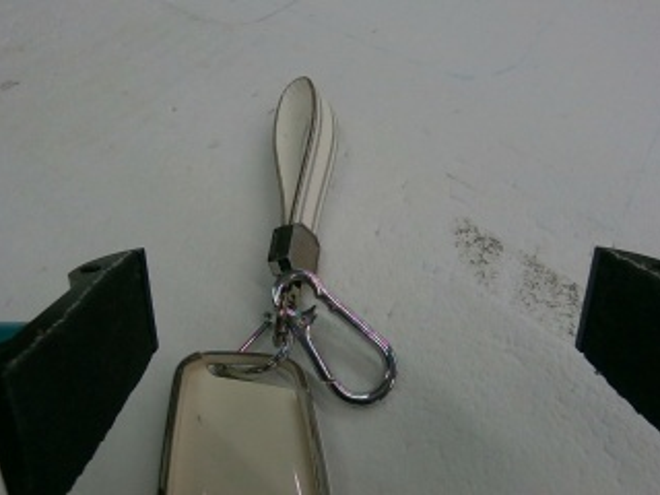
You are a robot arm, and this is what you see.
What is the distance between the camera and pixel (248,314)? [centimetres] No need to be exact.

14

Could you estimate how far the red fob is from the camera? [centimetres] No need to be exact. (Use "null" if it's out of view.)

null

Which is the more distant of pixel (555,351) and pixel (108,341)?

pixel (555,351)

